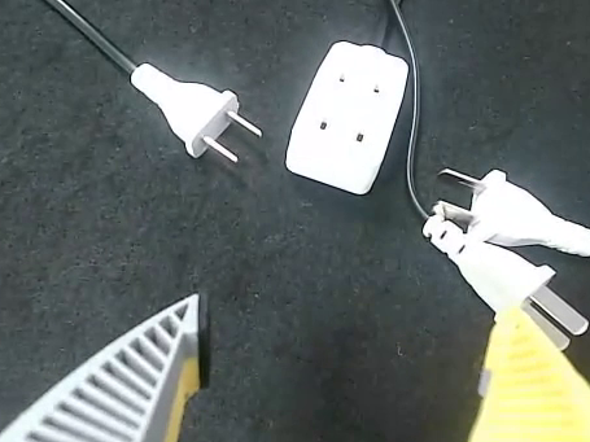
[request] If I'm looking through this camera, how far away is the spot at pixel (59,240), in inches?
[reply] Roughly 7.4 inches.
[request] If I'm looking through this camera, how far away is the spot at pixel (218,131), in inches?
[reply] Roughly 8.0 inches.
[request] If I'm looking through this camera, how far away is the spot at pixel (34,270), in inches?
[reply] Roughly 7.2 inches.
[request] If I'm looking through this camera, how far away is the spot at pixel (372,329), in inches?
[reply] Roughly 7.3 inches.
[request] If I'm looking through this camera, how far away is the spot at pixel (516,91), in inches?
[reply] Roughly 8.8 inches.
[request] If I'm looking through this camera, how far away is the spot at pixel (310,143), in inches?
[reply] Roughly 7.3 inches.
[request] how far is it the spot at pixel (34,270) to the spot at pixel (372,329)
I need it in inches.
[reply] Roughly 4.3 inches.
[request] Please report the distance between the lens and the spot at pixel (70,319). I need it in inches.
[reply] Roughly 7.0 inches.
